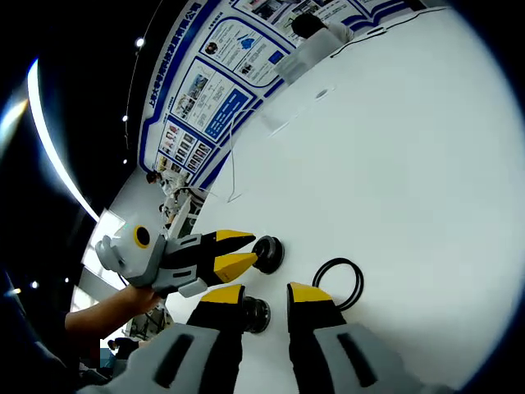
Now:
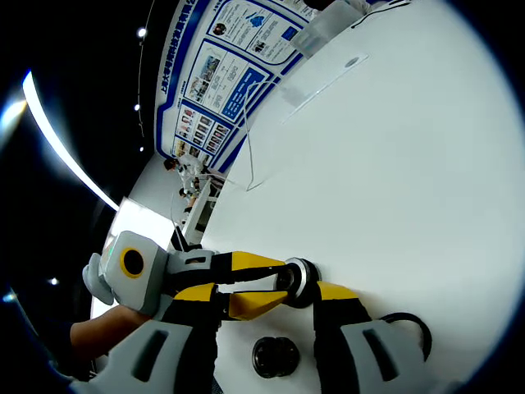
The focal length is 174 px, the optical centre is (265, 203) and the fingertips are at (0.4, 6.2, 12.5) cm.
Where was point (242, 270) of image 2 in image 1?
[224, 240]
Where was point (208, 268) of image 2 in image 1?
[199, 244]
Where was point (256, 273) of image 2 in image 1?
[235, 245]
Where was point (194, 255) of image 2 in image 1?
[187, 238]
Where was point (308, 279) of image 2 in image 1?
[274, 251]
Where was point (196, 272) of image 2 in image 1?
[189, 248]
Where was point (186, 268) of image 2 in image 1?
[181, 247]
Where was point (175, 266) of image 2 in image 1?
[171, 248]
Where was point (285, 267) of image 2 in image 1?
[258, 241]
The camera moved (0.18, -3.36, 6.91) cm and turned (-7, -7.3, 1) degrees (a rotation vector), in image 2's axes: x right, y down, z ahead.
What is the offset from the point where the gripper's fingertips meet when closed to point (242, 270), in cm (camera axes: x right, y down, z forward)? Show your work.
In image 1: (224, 240)
Lens distortion: small
Without the rotation = (224, 240) rotated by (7, 7.3, -1) degrees = (248, 218)
Parallax in y = 218 - 270 = -52 px
Pixels from centre = 218 - 203 = 15 px
Depth = (focal length * move down - pixels from centre * move ahead) / parallax = (174 * (-3.36) - 15 * 6.91) / (-52) = (-584.64 - 103.65) / (-52) = -688.29 / (-52) = 13.2 cm
Right of the camera: about -1.9 cm
Down from the camera: about 5.4 cm
Offset = (right, down, depth) - fingertips = (-1.9, 5.4, 13.2) - (0.4, 6.2, 12.5) = (-2.3, -0.8, 0.7) cm
Between the fingers? maybe
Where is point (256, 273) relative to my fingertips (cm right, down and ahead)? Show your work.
In image 1: (235, 245)
Lens distortion: small
Without the rotation = (235, 245) rotated by (7, 7.3, -1) degrees = (258, 223)
Parallax in y = 223 - 273 = -50 px
Pixels from centre = 223 - 203 = 20 px
Depth = (focal length * move down - pixels from centre * move ahead) / parallax = (174 * (-3.36) - 20 * 6.91) / (-50) = (-584.64 - 138.2) / (-50) = -722.84 / (-50) = 14.5 cm
Right of the camera: about -0.8 cm
Down from the camera: about 6.2 cm
Offset = (right, down, depth) - fingertips = (-0.8, 6.2, 14.5) - (0.4, 6.2, 12.5) = (-1.2, 0.0, 2.0) cm
Between the fingers? no
